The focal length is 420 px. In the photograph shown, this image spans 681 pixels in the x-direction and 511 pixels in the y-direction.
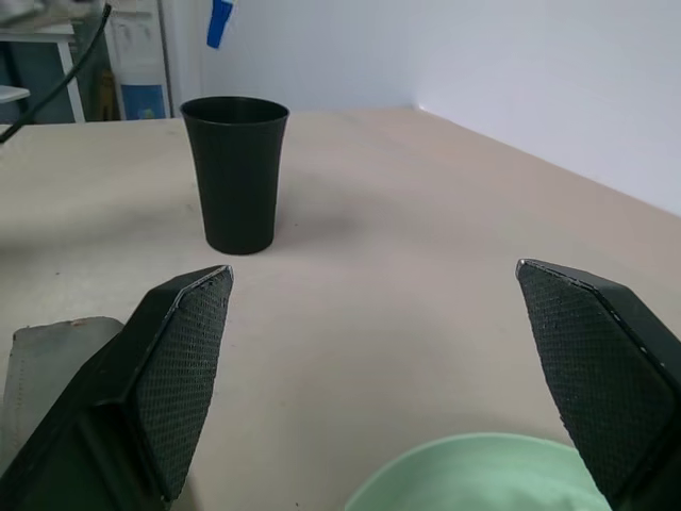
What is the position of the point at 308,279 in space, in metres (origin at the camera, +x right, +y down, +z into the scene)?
(-0.022, 0.018, 0.325)

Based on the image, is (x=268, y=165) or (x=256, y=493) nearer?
(x=256, y=493)

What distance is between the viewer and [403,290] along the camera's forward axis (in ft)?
1.052

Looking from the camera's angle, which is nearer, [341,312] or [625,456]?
[625,456]

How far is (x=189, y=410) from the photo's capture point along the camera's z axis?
0.076m

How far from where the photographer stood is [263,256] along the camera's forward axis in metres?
0.347

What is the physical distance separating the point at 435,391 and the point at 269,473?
0.101 meters

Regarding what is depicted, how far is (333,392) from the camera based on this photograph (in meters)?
0.235

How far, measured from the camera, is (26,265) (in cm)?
31.3

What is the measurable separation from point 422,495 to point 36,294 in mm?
275

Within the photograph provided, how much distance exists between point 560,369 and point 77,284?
0.312 m

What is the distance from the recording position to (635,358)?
63mm

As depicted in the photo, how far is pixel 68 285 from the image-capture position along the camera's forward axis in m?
0.294

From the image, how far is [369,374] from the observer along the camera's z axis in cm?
24.7

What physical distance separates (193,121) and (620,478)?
11.59 inches

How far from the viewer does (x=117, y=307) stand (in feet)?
0.913

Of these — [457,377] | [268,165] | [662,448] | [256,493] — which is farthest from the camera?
[268,165]

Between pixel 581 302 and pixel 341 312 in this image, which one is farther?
pixel 341 312

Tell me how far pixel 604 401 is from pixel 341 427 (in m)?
0.165

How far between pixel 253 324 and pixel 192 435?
0.665 ft

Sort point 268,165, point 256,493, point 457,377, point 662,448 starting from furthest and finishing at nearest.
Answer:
point 268,165 > point 457,377 > point 256,493 > point 662,448

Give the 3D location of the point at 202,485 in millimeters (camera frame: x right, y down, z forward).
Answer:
(-60, 102, 186)

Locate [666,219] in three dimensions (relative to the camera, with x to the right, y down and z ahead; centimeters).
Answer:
(38.7, -4.3, 49.2)
